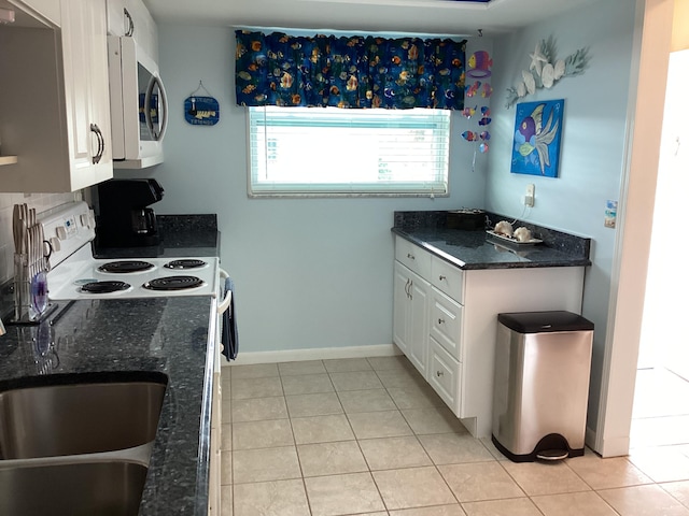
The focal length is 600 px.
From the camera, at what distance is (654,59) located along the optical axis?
2.54 meters

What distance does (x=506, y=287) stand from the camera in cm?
295

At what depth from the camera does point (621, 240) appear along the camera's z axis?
2.70 meters

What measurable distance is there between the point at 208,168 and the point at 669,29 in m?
2.55

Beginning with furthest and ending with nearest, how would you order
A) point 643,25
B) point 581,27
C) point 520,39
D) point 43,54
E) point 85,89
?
point 520,39, point 581,27, point 643,25, point 85,89, point 43,54

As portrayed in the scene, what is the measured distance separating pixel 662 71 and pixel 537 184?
0.98 metres

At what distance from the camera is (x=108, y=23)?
2.05m

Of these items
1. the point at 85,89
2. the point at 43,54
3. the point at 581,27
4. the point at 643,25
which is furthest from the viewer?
the point at 581,27

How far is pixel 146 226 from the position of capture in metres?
3.26

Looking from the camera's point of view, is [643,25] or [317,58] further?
[317,58]

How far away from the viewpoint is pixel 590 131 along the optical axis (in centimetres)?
292

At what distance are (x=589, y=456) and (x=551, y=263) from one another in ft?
3.09

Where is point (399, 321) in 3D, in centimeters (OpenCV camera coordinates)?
(37, 42, 400)

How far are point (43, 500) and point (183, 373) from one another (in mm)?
426

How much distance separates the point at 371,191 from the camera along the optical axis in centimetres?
398

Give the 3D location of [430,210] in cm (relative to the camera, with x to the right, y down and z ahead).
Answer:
(58, -32, 407)

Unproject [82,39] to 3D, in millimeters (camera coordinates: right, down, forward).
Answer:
(-714, -597, 1642)

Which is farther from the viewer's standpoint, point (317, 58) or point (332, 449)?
point (317, 58)

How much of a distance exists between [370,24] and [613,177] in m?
1.64

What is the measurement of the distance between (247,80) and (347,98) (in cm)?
62

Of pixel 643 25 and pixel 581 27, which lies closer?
pixel 643 25

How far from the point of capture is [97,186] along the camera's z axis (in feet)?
10.8

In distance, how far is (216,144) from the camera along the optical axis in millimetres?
3730
